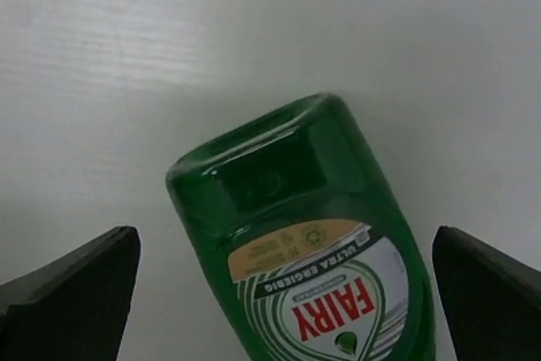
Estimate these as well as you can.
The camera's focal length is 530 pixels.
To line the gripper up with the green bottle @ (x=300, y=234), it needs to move 7mm right.
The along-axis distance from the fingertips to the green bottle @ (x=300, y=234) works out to 37mm.
